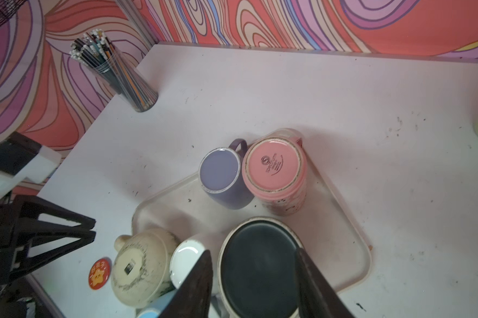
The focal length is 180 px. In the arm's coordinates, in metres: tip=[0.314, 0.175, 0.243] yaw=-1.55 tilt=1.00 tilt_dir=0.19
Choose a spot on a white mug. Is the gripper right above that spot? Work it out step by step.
White mug: pixel (191, 248)
Going straight down, the gripper lands at: (275, 260)
Offset right in the picture ≈ -0.108 m
Offset up in the picture ≈ 0.014 m
Picture right, in the arm's axes = (cos(yaw), sin(yaw)) = (cos(-1.55), sin(-1.55)) = (0.021, -1.000)
Picture up, in the arm's axes = (-sin(yaw), cos(yaw)) = (1.000, 0.021)
Move = offset right · picture right + offset up · picture up = -0.108 · (0.021, -1.000) + 0.014 · (1.000, 0.021) = (0.012, 0.108) m
New position = tip + move = (0.314, 0.175) + (0.012, 0.108) = (0.326, 0.283) m
Distance to move = √(0.012² + 0.108²) = 0.109 m
Lined up (within 0.02 m)? 0.109 ≥ 0.02, so no
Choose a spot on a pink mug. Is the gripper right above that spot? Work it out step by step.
Pink mug: pixel (274, 170)
Going straight down, the gripper lands at: (275, 260)
Offset right in the picture ≈ 0.005 m
Offset up in the picture ≈ 0.096 m
Picture right, in the arm's axes = (cos(yaw), sin(yaw)) = (cos(-1.55), sin(-1.55)) = (0.021, -1.000)
Picture up, in the arm's axes = (-sin(yaw), cos(yaw)) = (1.000, 0.021)
Move = offset right · picture right + offset up · picture up = 0.005 · (0.021, -1.000) + 0.096 · (1.000, 0.021) = (0.096, -0.003) m
New position = tip + move = (0.314, 0.175) + (0.096, -0.003) = (0.410, 0.172) m
Distance to move = √(0.096² + (-0.003)²) = 0.096 m
Lined up (within 0.02 m)? 0.096 ≥ 0.02, so no
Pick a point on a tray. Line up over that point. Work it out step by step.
Tray: pixel (180, 210)
Going straight down, the gripper lands at: (275, 260)
Offset right in the picture ≈ -0.203 m
Offset up in the picture ≈ 0.088 m
Picture right, in the arm's axes = (cos(yaw), sin(yaw)) = (cos(-1.55), sin(-1.55)) = (0.021, -1.000)
Picture up, in the arm's axes = (-sin(yaw), cos(yaw)) = (1.000, 0.021)
Move = offset right · picture right + offset up · picture up = -0.203 · (0.021, -1.000) + 0.088 · (1.000, 0.021) = (0.084, 0.205) m
New position = tip + move = (0.314, 0.175) + (0.084, 0.205) = (0.398, 0.380) m
Distance to move = √(0.084² + 0.205²) = 0.222 m
Already lined up (within 0.02 m)? 0.222 ≥ 0.02, so no
